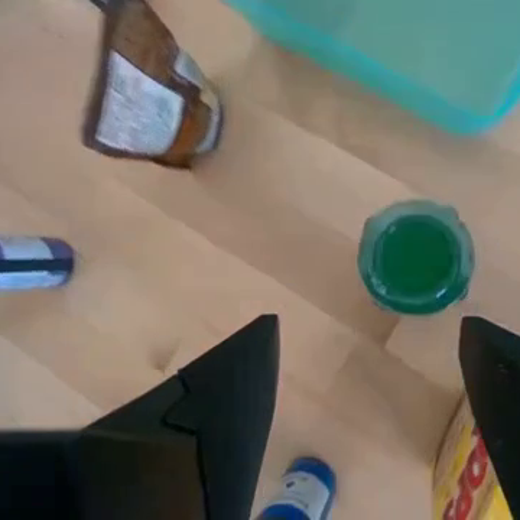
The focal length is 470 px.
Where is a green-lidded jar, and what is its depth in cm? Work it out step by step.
Position in the image: (415, 260)
Opposite edges: (357, 257), (473, 257)
Apparent span = 473 − 357 = 116 px
Physical span ≈ 4.4 cm
Distance from the camera = focal length × physical span / apparent span = 470 × 4.4 / 116 = 17.8 cm
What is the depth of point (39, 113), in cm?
33.6
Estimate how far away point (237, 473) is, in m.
0.075
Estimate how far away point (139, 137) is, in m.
0.243
